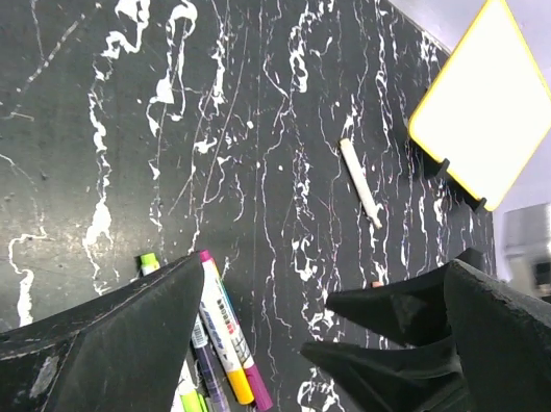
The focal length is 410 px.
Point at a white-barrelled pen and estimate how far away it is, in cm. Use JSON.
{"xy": [350, 157], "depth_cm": 45.1}
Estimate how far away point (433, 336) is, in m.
0.296
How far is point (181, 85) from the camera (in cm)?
31.3
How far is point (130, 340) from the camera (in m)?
0.096
